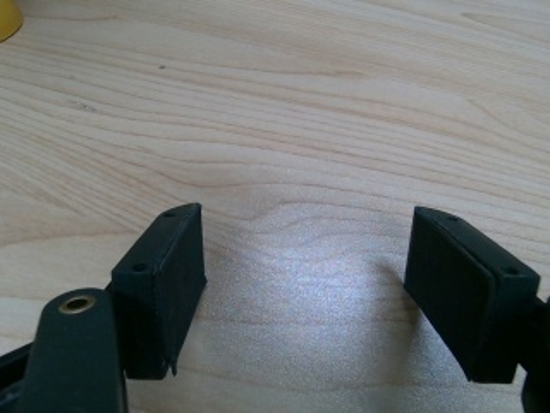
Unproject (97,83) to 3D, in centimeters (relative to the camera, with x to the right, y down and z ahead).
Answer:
(-7.1, -4.9, 14.8)

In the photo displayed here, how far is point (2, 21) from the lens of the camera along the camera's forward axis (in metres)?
0.155

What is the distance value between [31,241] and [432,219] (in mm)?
112

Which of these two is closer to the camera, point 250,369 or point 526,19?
point 250,369

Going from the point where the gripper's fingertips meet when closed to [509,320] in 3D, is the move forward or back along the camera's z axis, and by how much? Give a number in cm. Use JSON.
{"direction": "back", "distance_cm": 4.7}

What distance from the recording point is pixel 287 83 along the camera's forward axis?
0.152 metres

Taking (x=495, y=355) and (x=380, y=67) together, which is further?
(x=380, y=67)

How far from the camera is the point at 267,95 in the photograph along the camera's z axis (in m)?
0.148

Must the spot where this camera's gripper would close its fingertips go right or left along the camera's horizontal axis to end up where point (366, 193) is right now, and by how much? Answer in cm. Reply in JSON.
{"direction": "right", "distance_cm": 2.2}

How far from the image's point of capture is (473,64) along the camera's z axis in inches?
6.41

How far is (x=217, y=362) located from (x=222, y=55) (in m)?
0.122

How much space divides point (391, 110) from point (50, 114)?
5.09 inches

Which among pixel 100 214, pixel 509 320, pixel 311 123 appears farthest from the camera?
pixel 311 123

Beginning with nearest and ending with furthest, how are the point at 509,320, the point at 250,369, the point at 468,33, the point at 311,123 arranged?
the point at 509,320 < the point at 250,369 < the point at 311,123 < the point at 468,33

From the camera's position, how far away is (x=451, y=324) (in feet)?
0.249

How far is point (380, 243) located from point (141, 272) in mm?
77

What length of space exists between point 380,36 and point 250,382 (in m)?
0.154

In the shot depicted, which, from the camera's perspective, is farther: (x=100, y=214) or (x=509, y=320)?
(x=100, y=214)

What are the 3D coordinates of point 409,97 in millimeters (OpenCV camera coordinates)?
(55, -44, 151)

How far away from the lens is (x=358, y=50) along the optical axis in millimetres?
165

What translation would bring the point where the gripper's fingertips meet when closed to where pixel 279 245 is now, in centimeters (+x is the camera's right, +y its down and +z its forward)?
(-0.7, 0.5, 0.3)

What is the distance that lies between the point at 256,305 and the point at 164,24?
13.5cm

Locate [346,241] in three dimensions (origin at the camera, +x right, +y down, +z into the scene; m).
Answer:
(0.022, 0.011, 0.116)

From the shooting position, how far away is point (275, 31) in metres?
0.169

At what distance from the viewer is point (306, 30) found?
17.0 centimetres

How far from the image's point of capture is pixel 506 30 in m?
0.177

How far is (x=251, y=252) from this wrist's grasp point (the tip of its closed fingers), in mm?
17
